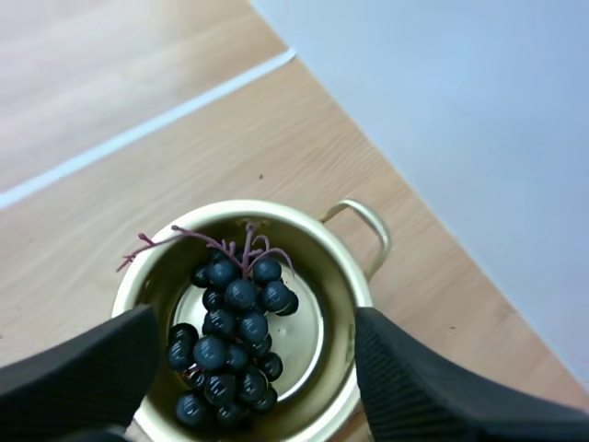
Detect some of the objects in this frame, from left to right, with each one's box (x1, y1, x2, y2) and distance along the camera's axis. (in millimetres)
- metal pot: [112, 200, 391, 442], 235 mm
- dark grape bunch: [167, 235, 298, 429], 221 mm

